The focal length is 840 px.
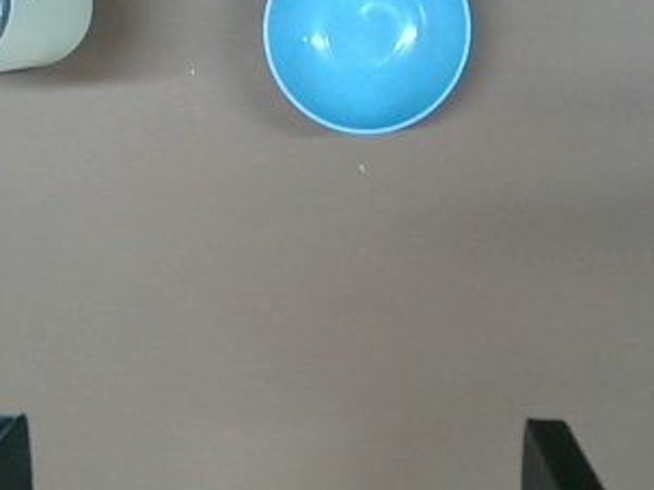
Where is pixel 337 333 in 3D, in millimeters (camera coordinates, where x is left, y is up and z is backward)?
(-8, -65, -640)

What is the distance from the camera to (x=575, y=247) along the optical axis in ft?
2.04

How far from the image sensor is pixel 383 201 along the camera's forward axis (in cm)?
61.6

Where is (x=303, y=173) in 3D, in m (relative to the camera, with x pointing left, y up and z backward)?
(0.017, 0.053, -0.611)

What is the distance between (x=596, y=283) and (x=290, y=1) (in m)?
0.31

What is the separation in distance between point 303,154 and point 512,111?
0.15 metres

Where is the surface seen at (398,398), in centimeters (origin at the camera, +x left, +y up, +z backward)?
(-5.4, -11.5, -65.2)

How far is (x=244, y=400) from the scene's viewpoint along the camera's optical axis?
65.3cm

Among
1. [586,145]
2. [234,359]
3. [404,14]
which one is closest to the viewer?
[404,14]

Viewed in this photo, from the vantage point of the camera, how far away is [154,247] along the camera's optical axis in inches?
24.58

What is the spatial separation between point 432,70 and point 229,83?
146 mm

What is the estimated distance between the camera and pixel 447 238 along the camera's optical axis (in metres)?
0.62

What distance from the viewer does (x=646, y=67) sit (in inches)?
23.18

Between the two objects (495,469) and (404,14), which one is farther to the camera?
(495,469)

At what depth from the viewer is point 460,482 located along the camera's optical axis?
2.192 feet

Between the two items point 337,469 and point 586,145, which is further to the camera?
point 337,469

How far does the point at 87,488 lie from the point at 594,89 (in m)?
0.49

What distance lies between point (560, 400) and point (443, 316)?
112 mm

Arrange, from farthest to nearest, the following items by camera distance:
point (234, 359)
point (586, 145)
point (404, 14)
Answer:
1. point (234, 359)
2. point (586, 145)
3. point (404, 14)

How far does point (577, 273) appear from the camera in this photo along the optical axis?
62.6cm

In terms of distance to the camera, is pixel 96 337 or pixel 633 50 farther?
pixel 96 337

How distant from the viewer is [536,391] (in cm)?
64.9

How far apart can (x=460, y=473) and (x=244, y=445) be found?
16.8 cm
